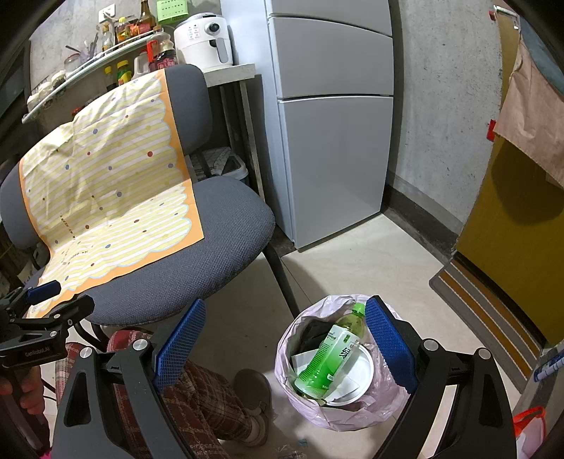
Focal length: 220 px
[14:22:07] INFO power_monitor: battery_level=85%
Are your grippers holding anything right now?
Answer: No, neither gripper appears to be holding anything.
is pixel (117,250) behind the pale purple bag seen at (338,413) depth-wise
Yes or no?
Answer: yes
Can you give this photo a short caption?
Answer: Robot grippers in a small kitchen area
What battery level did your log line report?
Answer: The log line reported a battery level of 85%.
Give me the depth of the white fridge seen at (331,124). In centimetres, please. Digits only.
Answer: 62.2
What's the distance to the point seen at (330,357) from the camera position? In centimetres, please. Digits only.
Answer: 35.3
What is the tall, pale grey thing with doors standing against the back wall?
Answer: A fridge
Camera-to-point seen at (358,381) range? In centimetres, please. Digits only.
Answer: 36.5
